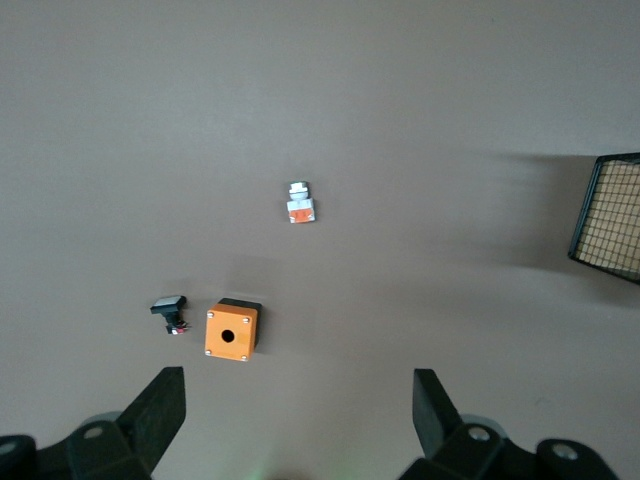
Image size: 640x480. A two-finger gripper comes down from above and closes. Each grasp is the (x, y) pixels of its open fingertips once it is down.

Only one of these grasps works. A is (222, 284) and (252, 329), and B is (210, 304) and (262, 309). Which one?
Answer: B

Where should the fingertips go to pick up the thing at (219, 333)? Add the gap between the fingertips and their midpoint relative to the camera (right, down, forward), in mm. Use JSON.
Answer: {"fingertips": [[211, 304], [261, 310]], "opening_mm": 83, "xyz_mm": [-141, 103, 630]}

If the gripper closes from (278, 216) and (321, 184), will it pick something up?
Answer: Yes

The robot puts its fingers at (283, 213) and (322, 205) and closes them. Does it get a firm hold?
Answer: Yes

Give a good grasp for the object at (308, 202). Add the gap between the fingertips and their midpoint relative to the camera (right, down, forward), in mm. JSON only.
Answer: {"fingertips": [[284, 205], [318, 198]], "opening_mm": 57, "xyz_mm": [-34, -67, 614]}

